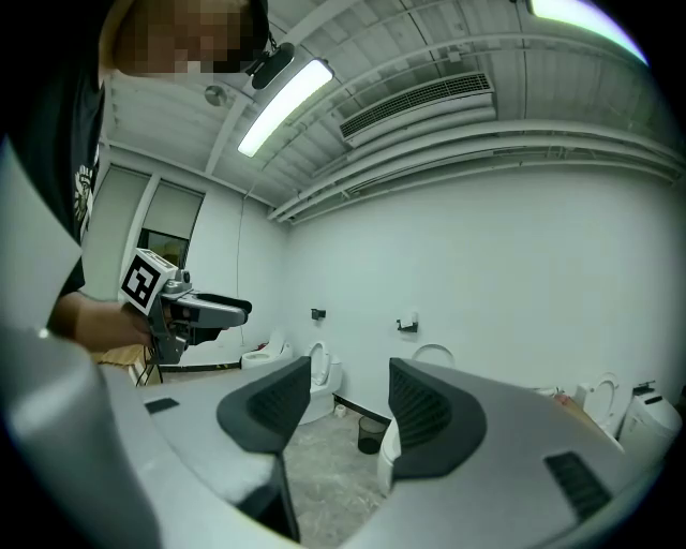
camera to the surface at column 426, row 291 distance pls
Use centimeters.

Around 138.0 cm.

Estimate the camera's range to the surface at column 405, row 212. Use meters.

1.629 m or so.

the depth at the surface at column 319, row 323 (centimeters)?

Looks like 212.3 cm.

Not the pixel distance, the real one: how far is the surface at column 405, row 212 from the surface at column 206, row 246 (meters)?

Approximately 2.741 m.

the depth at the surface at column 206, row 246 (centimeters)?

Looks like 193.6 cm.

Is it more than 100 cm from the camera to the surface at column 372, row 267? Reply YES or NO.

YES

